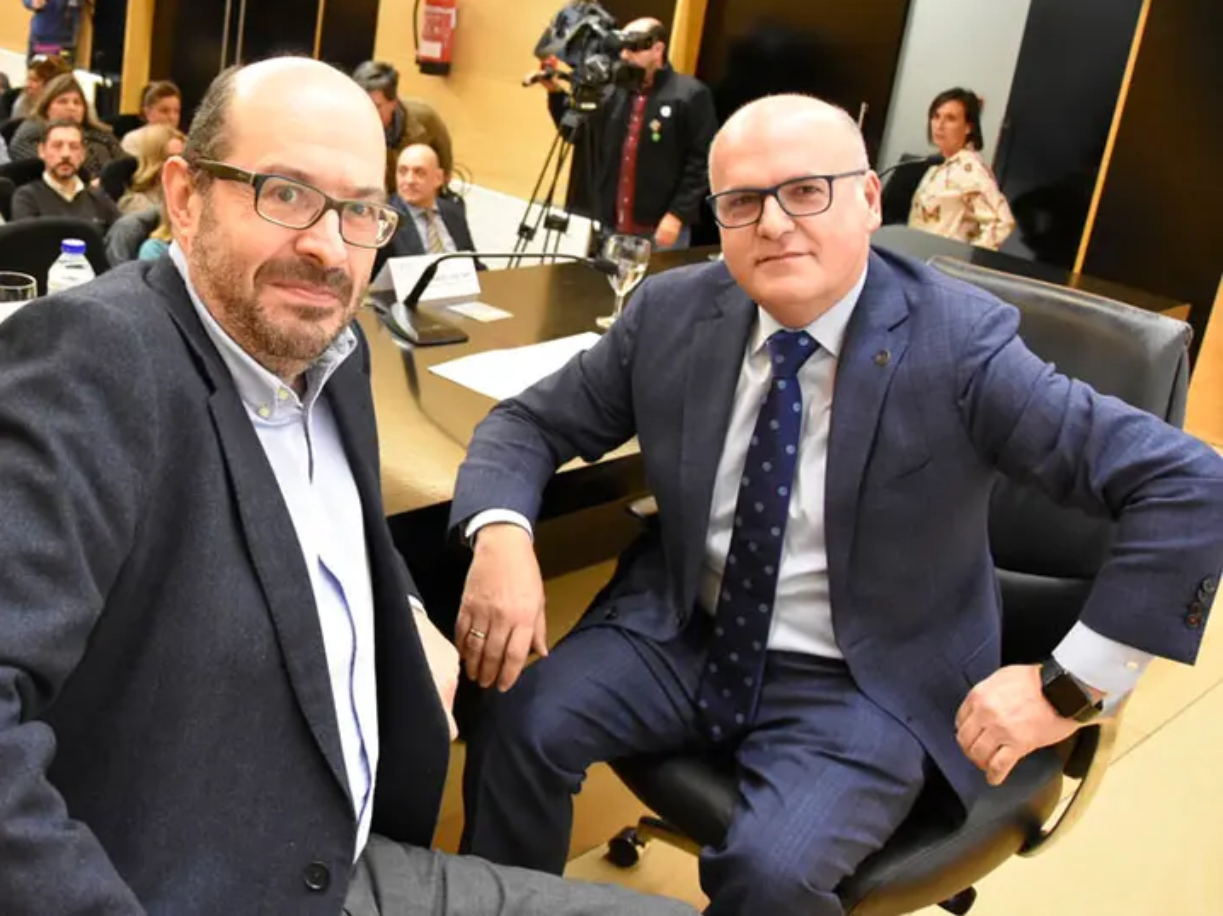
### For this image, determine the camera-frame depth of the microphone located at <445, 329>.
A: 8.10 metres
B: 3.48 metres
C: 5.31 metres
B

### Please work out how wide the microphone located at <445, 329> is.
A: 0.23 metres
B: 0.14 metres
B

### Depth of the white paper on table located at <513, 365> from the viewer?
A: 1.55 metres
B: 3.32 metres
B

